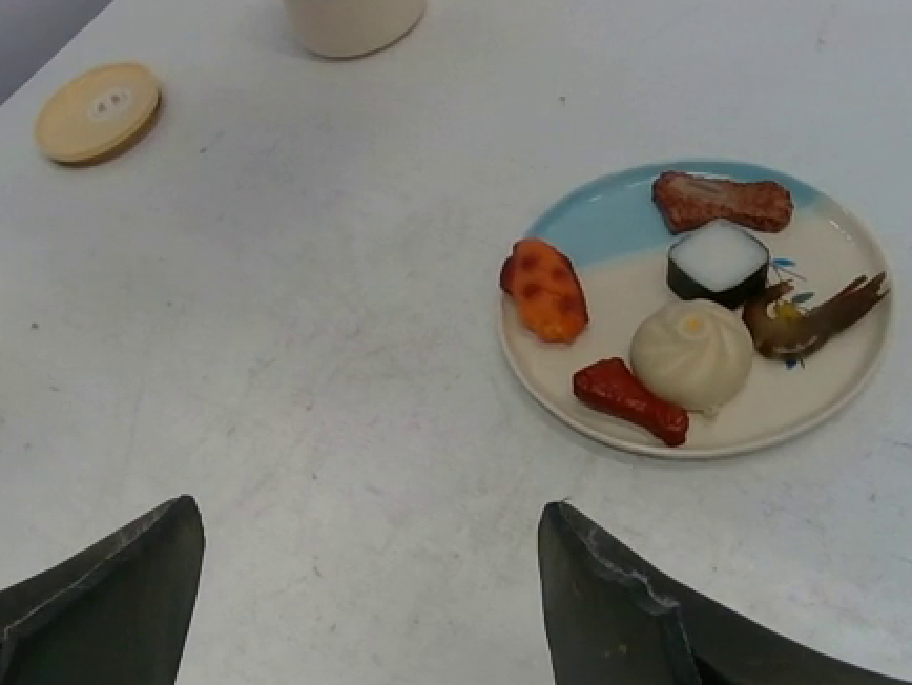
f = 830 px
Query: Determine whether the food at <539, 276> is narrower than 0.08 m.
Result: Yes.
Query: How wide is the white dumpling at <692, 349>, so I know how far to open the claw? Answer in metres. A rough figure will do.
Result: 0.06 m.
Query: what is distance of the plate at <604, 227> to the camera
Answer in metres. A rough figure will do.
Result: 0.50 m.
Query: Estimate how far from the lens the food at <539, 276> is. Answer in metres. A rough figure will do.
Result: 0.47 m.
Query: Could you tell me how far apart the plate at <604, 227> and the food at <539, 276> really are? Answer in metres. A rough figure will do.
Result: 0.07 m.
